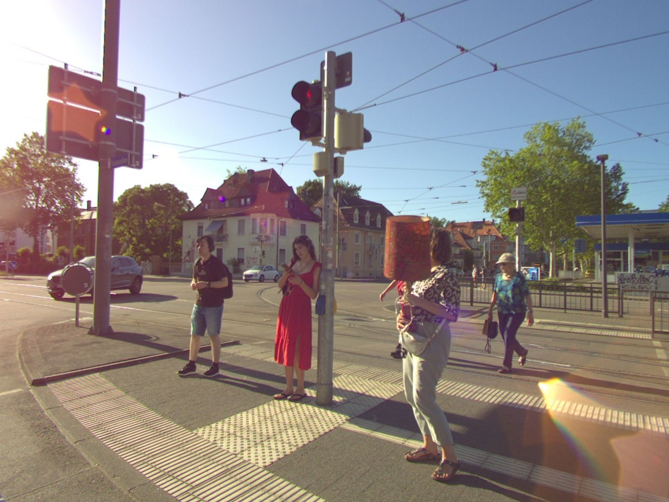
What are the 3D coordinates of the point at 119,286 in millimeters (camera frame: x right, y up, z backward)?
(-8867, -1433, -17504)

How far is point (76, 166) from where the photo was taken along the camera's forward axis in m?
54.9

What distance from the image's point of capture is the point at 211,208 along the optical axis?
55.7 meters

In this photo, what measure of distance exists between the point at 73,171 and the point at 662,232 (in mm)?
67366

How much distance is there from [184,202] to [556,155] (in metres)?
47.0

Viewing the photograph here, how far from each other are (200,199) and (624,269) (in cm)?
4816

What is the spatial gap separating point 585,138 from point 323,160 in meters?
52.5

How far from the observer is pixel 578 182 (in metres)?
47.6

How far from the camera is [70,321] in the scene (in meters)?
8.96

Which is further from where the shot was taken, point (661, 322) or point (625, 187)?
point (625, 187)

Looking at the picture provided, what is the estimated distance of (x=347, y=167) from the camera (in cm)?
452

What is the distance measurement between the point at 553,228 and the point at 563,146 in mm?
8557

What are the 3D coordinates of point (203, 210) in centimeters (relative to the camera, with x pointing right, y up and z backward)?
(-1720, 510, -5602)

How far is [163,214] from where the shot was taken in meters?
60.6

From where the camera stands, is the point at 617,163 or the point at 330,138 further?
the point at 617,163

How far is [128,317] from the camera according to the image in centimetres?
1086

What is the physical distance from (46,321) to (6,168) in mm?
59729

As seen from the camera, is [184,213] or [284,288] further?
[184,213]

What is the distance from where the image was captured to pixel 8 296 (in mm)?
16081

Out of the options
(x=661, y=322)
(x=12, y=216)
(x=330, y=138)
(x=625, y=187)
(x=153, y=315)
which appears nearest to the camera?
(x=330, y=138)

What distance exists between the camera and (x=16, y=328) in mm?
8674

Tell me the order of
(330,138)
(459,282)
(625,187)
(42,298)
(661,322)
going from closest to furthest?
(459,282) → (330,138) → (661,322) → (42,298) → (625,187)

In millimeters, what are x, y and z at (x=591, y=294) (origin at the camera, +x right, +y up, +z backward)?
(15886, -2613, -28406)
